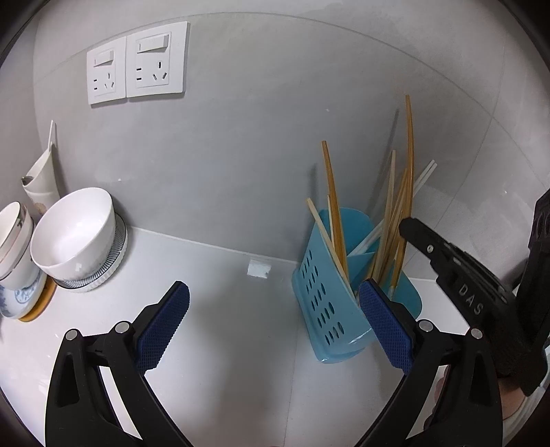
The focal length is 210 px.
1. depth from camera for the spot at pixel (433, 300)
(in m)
0.323
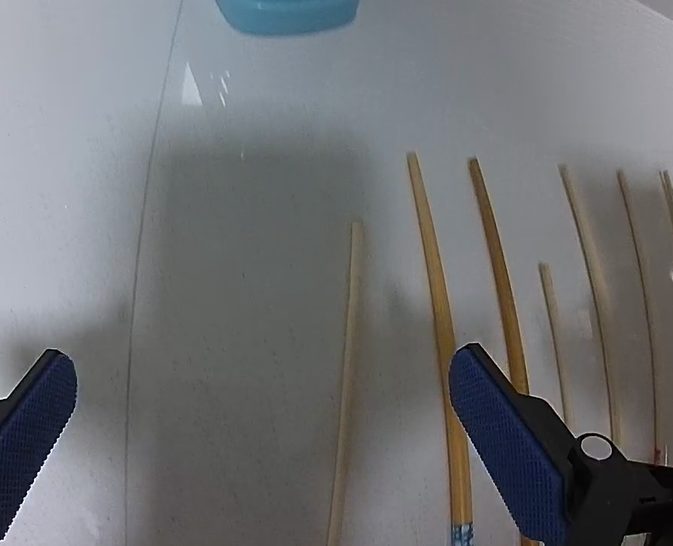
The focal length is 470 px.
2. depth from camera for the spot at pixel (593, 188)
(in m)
0.240
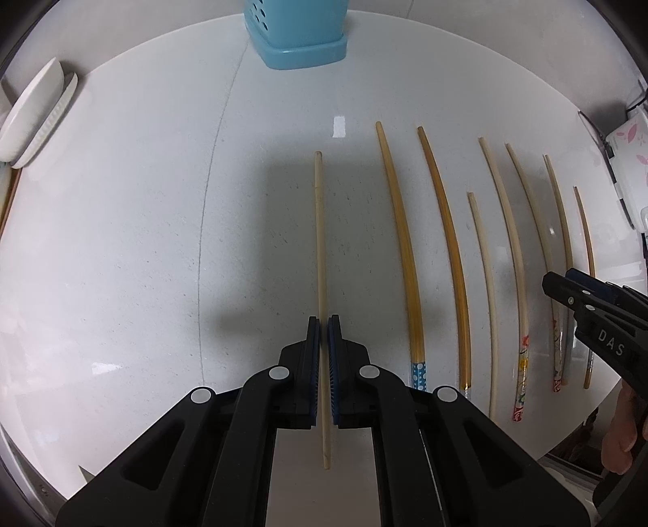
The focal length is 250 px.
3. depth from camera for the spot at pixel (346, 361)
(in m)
0.086
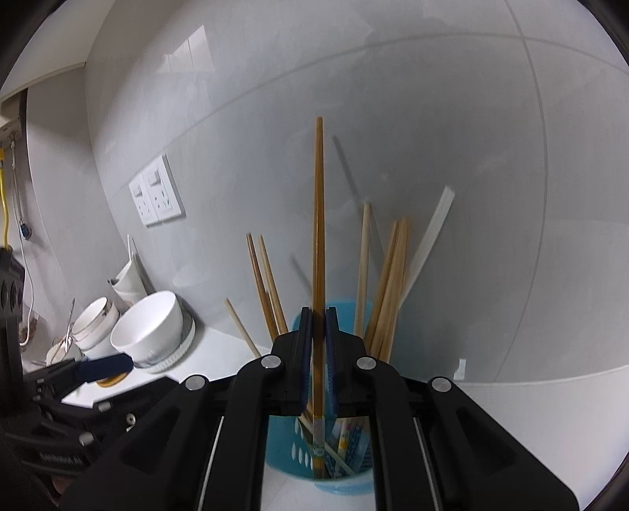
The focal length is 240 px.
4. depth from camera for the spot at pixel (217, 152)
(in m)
0.215
